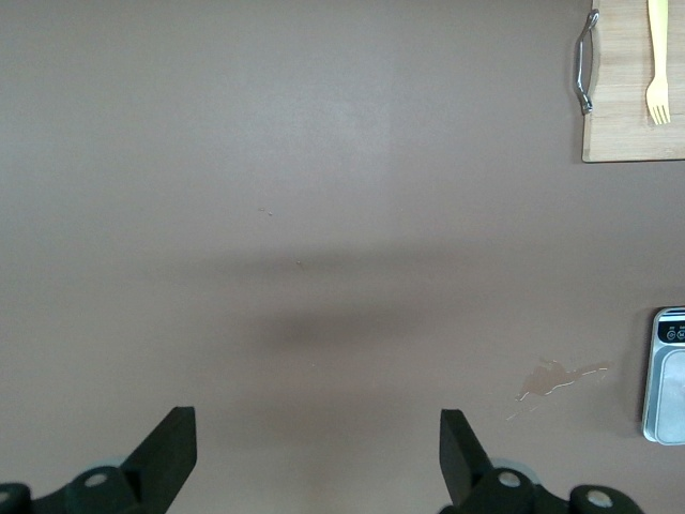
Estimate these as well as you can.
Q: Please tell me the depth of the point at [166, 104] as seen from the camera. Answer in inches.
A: 19.7 inches
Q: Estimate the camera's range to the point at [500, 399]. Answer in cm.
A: 60.1 centimeters
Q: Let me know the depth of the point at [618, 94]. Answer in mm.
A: 513 millimeters
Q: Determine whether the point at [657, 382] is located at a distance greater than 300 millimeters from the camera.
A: yes
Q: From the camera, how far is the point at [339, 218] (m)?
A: 0.538 meters
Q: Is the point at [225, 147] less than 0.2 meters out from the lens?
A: no
